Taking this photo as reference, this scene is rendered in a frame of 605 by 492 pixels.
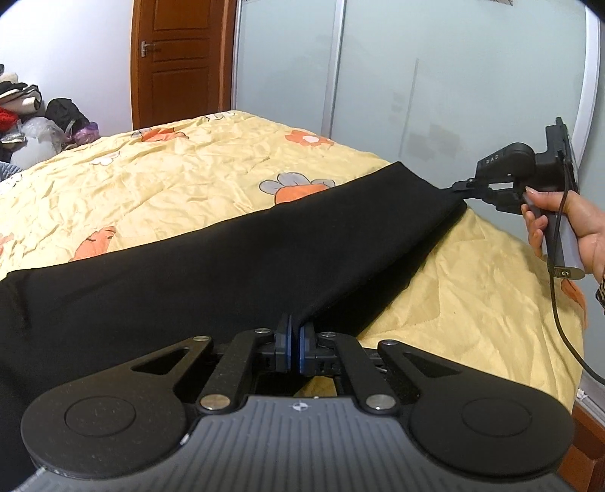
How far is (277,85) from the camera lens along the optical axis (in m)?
1.05

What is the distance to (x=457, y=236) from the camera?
0.29 meters

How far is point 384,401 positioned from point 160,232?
26.3 centimetres

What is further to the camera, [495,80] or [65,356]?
[495,80]

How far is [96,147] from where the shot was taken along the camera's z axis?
0.48 m

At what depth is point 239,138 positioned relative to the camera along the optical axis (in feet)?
1.66

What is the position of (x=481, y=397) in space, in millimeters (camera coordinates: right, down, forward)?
(47, 37, 55)

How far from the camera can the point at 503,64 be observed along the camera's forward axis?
416 mm

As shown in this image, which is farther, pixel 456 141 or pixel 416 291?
pixel 456 141

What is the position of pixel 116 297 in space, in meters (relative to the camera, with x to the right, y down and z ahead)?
(-0.137, 0.033, 0.180)

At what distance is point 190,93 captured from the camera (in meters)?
2.11

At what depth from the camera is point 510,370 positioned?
0.15 meters

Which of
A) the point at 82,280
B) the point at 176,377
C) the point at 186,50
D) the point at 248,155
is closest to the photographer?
the point at 176,377

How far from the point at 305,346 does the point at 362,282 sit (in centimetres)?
10.3

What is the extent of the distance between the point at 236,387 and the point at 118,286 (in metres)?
0.18

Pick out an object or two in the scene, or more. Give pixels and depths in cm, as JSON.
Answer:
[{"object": "wooden door", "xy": [178, 61], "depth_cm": 185.5}, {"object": "yellow flowered bedspread", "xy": [170, 178], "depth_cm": 35.6}, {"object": "frosted sliding wardrobe", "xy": [435, 83], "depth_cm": 57.7}]

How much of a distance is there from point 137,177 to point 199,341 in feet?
1.19

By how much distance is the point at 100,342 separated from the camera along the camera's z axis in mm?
145
